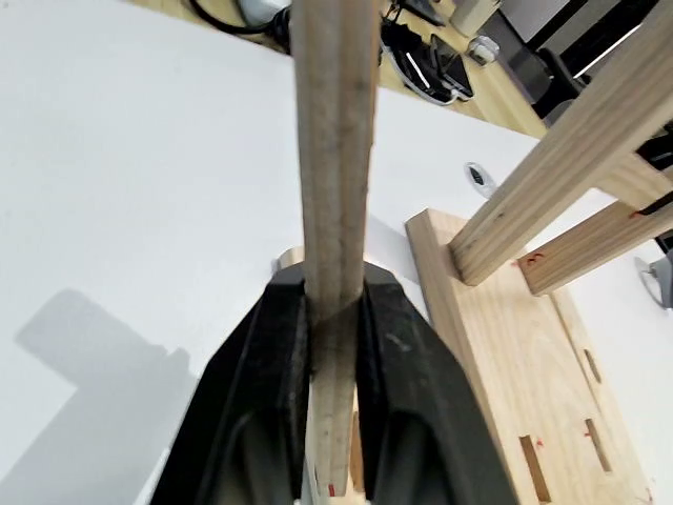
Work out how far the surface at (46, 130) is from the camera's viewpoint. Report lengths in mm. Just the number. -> 165
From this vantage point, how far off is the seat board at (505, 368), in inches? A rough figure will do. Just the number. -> 9
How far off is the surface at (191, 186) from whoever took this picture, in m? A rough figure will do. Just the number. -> 0.19
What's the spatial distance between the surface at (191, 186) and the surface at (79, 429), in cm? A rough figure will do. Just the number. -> 13
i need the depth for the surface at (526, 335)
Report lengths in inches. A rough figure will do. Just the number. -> 10
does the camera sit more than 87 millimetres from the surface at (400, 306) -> no
